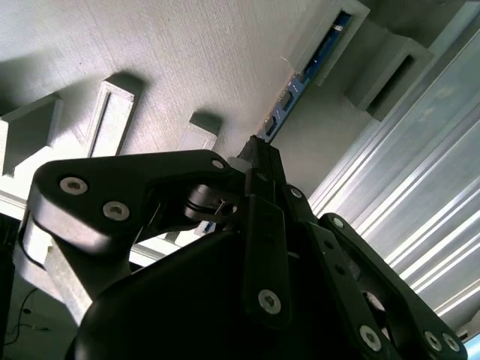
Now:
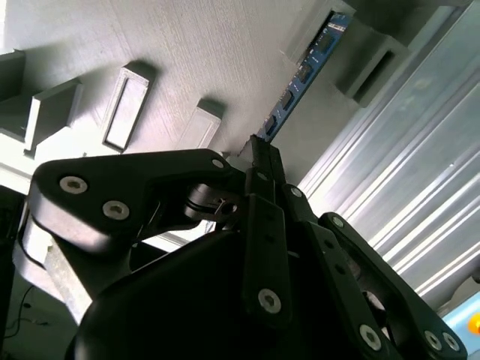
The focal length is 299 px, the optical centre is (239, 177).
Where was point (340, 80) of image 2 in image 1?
[351, 90]
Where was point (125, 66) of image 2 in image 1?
[107, 79]
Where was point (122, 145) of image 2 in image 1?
hidden
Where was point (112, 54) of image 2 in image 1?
[92, 66]
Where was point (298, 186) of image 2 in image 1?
hidden
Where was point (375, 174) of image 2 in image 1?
[389, 191]
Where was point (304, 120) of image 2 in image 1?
[310, 134]
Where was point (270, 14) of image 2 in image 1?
[270, 17]
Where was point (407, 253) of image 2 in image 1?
[424, 273]
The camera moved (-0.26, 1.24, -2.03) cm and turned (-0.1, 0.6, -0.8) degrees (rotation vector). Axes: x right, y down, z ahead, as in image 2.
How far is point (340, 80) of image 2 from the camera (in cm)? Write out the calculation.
Same point in image 1: (351, 90)
Lens distortion: small
Without the rotation = (351, 90) rotated by (0.1, -0.6, 0.8) degrees = (349, 91)
Parallax in y = 91 - 80 = 11 px
Pixels from centre = 91 - 177 = -86 px
Depth = (focal length * move down - pixels from centre * move ahead) / parallax = (299 * 1.24 - (-86) * (-2.03)) / 11 = (370.76 - 174.58) / 11 = 196.18 / 11 = 17.8 cm
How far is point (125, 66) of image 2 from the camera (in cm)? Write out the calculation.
Same point in image 1: (107, 79)
Lens distortion: small
Without the rotation = (107, 79) rotated by (0.1, -0.6, 0.8) degrees = (105, 76)
Parallax in x = 105 - 125 = -20 px
Pixels from centre = 105 - 239 = -134 px
Depth = (focal length * move right - pixels from centre * move ahead) / parallax = (299 * (-0.26) - (-134) * (-2.03)) / (-20) = (-77.74 - 272.02) / (-20) = -349.76 / (-20) = 17.5 cm
